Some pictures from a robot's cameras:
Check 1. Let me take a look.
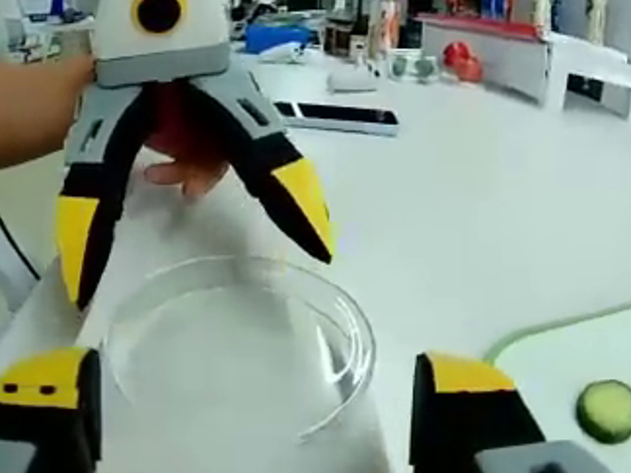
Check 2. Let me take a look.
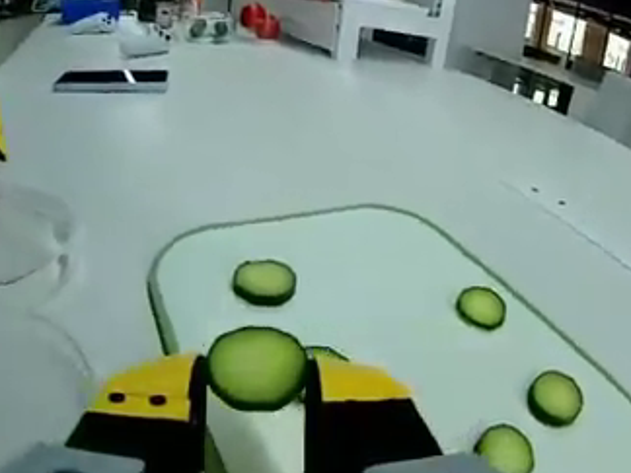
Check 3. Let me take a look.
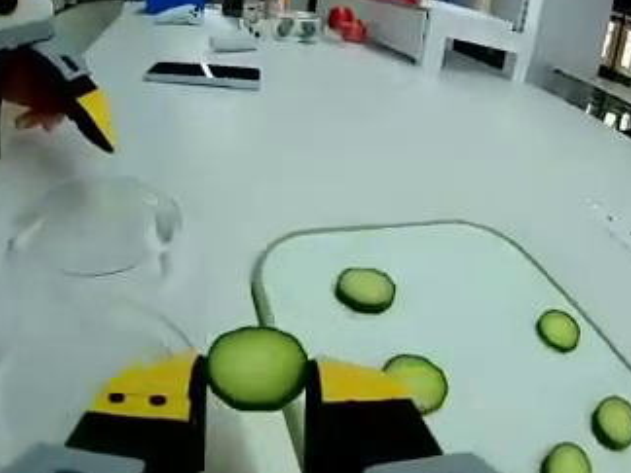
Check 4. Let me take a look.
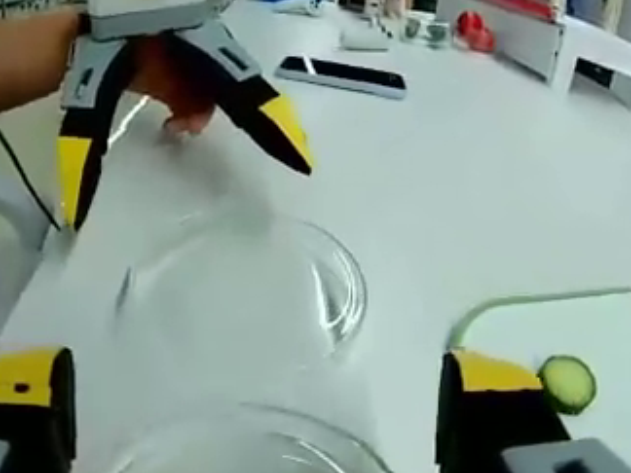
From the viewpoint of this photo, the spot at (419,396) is 161 mm away.
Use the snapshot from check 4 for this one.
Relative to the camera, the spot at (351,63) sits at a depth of 569 mm.
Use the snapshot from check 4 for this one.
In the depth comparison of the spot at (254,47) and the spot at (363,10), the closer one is the spot at (254,47).
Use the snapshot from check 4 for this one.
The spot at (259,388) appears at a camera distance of 153 mm.
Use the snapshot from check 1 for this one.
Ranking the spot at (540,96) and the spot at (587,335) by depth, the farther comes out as the spot at (540,96).
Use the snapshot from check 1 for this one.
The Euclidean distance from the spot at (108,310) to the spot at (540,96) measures 888 mm.
